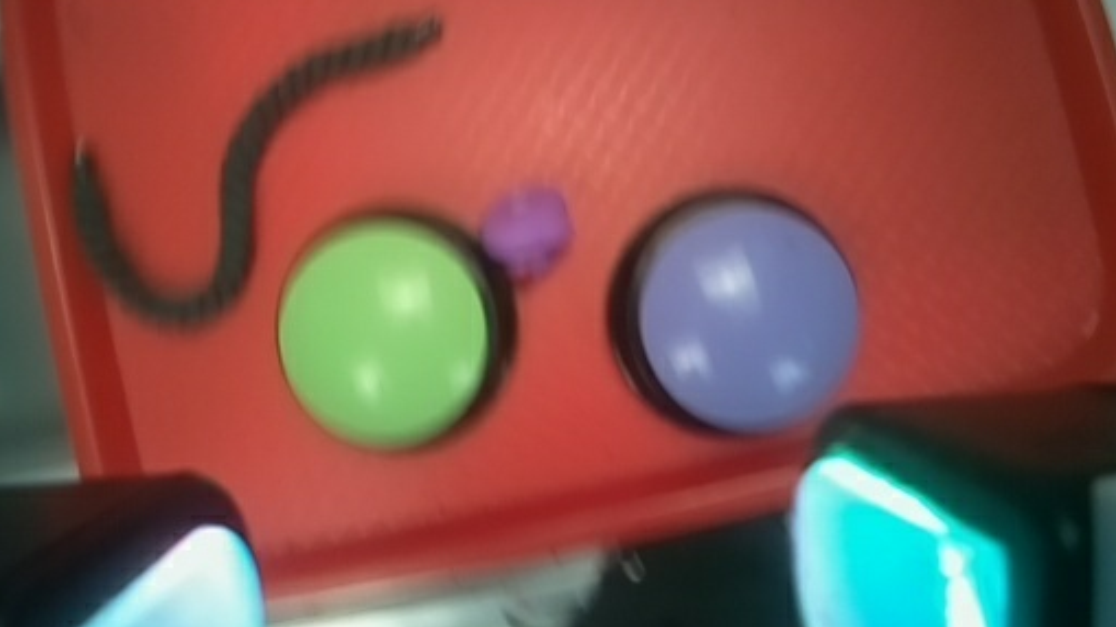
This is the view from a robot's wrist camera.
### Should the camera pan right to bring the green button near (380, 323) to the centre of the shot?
no

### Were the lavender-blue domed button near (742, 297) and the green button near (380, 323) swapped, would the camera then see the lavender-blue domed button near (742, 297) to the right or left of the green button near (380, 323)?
left

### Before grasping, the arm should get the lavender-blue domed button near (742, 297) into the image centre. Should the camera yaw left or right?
right

